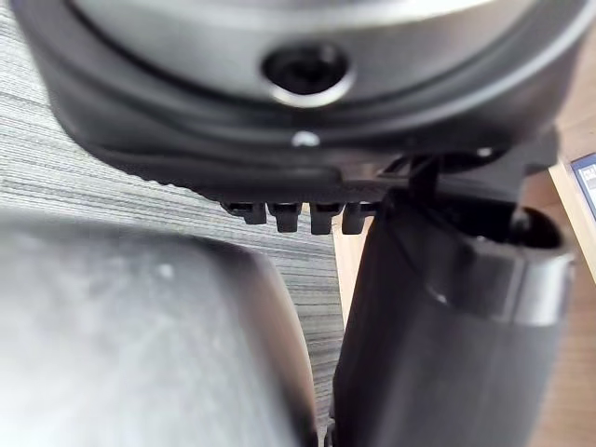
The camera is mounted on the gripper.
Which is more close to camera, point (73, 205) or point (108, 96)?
point (108, 96)
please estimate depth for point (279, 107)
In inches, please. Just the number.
2
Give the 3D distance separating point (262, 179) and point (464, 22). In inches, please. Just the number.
2
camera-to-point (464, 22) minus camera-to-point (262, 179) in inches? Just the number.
-1
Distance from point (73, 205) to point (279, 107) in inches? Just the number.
18
